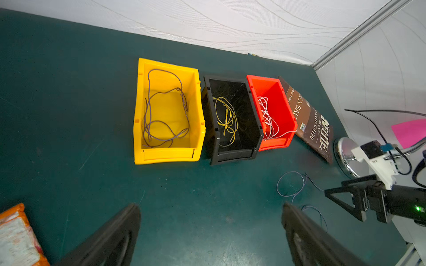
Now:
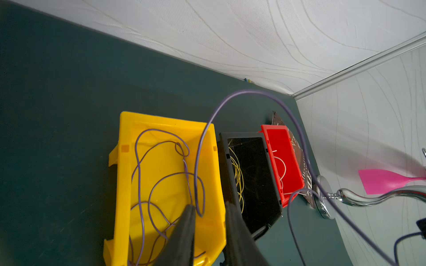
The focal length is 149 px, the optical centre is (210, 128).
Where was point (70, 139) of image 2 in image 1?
[120, 85]
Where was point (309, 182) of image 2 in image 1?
[324, 139]
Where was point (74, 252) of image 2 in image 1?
[123, 135]
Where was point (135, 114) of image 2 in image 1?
[146, 60]
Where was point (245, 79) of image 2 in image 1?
[248, 53]
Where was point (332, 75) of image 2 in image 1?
[352, 33]
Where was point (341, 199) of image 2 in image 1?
hidden
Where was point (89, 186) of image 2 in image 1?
[130, 108]
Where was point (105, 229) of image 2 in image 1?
hidden
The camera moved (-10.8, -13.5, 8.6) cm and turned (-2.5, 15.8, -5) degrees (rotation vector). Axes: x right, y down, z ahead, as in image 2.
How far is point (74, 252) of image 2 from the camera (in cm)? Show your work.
Match in image 1: (123, 135)
Lens distortion: small, but non-square pixels can throw off triangulation
Depth by eye ≈ 15.2 cm
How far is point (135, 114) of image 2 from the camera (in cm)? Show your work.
Match in image 1: (146, 60)
Lens distortion: small, but non-square pixels can throw off triangulation
Depth by eye ≈ 15.1 cm
